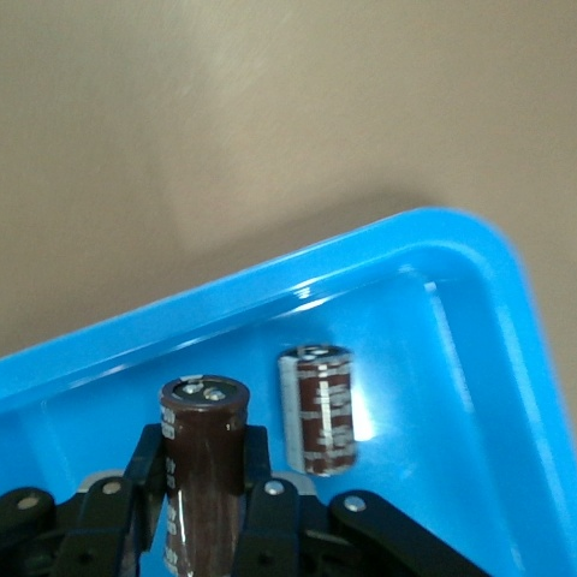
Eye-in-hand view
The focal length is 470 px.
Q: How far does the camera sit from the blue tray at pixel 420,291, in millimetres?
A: ~201 mm
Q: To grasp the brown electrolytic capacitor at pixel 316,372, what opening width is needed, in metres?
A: ~0.026 m
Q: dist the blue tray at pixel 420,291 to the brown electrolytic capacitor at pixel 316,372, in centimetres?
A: ~6.3 cm
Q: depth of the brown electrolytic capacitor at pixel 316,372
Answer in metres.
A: ~0.176 m
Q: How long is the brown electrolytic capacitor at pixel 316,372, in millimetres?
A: ~51 mm
